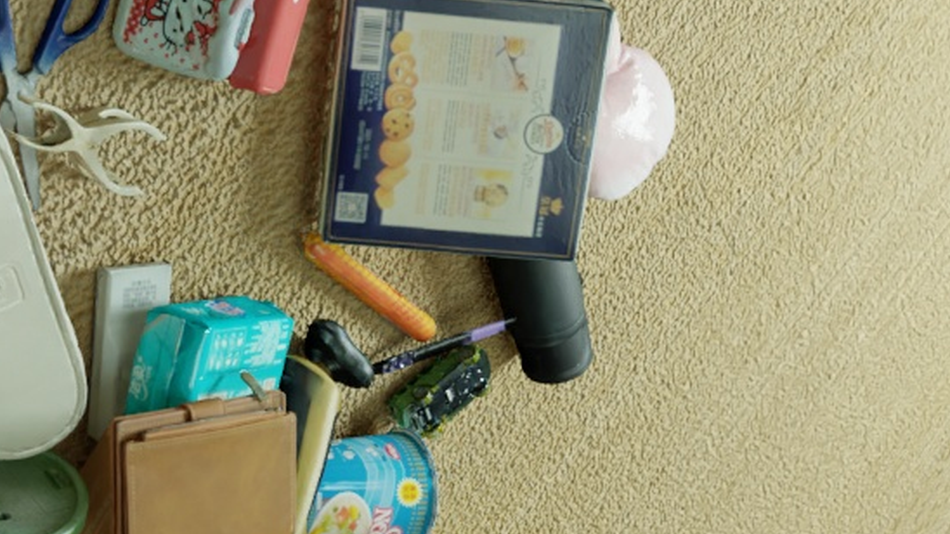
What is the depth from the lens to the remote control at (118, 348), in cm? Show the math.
Opposite edges: (110, 266), (99, 441)
Real span parallel to the image plane: about 11.5 cm
Span in pixels = sqrt((110 - 99)^2 + (441 - 266)^2) = 175 px
Focal length: about 1590 px
Distance from the camera = focal length * real span / span in pixels = 1590 * 11.5 / 175 = 104.5 cm
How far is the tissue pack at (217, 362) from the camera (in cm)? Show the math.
Opposite edges: (132, 362), (292, 337)
Real span parallel to the image plane: about 10.8 cm
Span in pixels = sqrt((292 - 132)^2 + (362 - 337)^2) = 162 px
Distance from the camera = focal length * real span / span in pixels = 1590 * 10.8 / 162 = 106.0 cm
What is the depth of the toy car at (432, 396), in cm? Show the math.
Opposite edges: (394, 427), (487, 354)
Real span parallel to the image plane: about 9.1 cm
Span in pixels = sqrt((487 - 394)^2 + (427 - 354)^2) = 118 px
Distance from the camera = focal length * real span / span in pixels = 1590 * 9.1 / 118 = 122.6 cm
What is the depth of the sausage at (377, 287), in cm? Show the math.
Opposite edges: (301, 238), (434, 337)
Real span parallel to the image plane: about 12.1 cm
Span in pixels = sqrt((434 - 301)^2 + (337 - 238)^2) = 166 px
Distance from the camera = focal length * real span / span in pixels = 1590 * 12.1 / 166 = 115.9 cm
